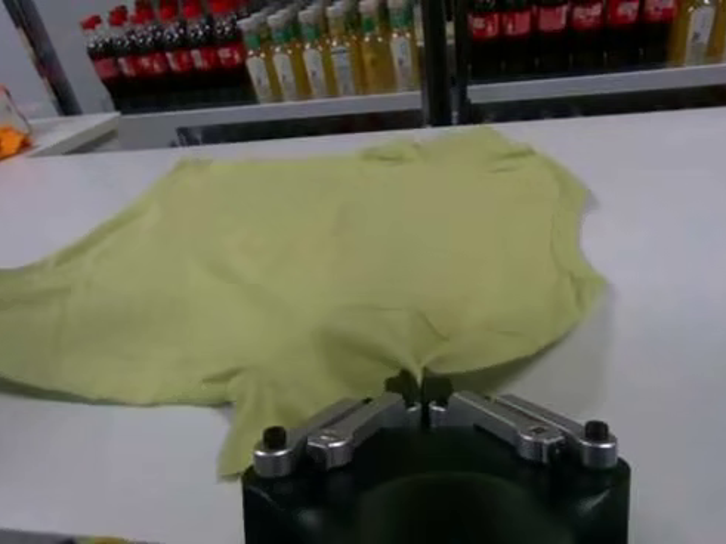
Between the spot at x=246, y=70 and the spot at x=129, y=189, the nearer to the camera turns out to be the spot at x=129, y=189.
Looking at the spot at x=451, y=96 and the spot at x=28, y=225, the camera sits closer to the spot at x=28, y=225.
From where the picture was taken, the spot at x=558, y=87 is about 105.1 centimetres away.
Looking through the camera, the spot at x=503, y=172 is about 51.4 centimetres away.
